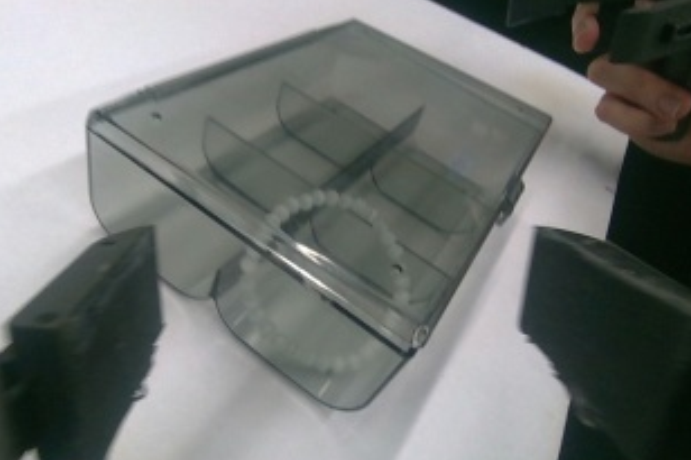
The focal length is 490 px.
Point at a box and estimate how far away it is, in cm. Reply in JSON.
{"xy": [317, 162], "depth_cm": 25.2}
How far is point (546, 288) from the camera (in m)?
0.092
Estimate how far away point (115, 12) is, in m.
0.310
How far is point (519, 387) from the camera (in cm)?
19.1
